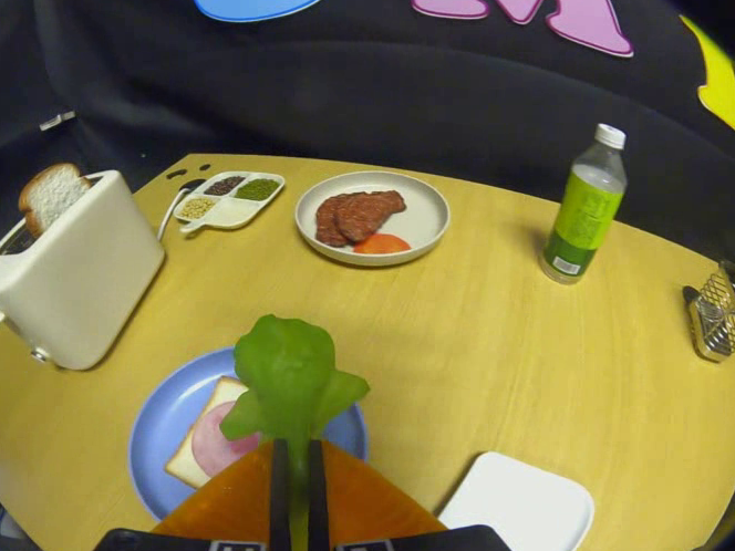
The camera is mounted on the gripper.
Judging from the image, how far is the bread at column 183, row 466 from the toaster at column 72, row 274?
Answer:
I'd say 24.2 cm.
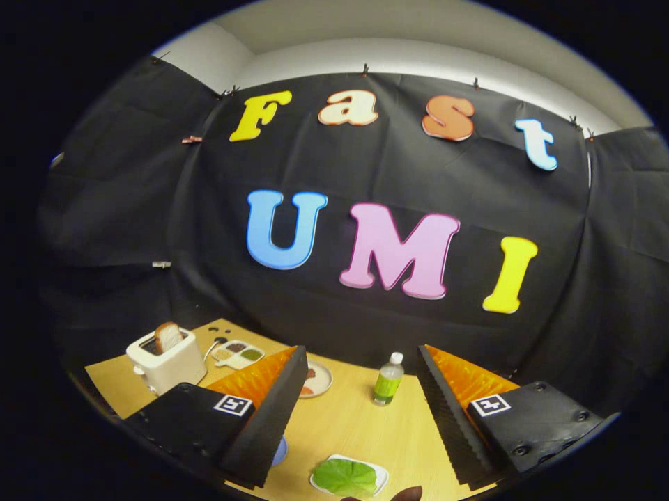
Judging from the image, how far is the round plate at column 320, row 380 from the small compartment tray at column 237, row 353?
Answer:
I'd say 30.2 cm.
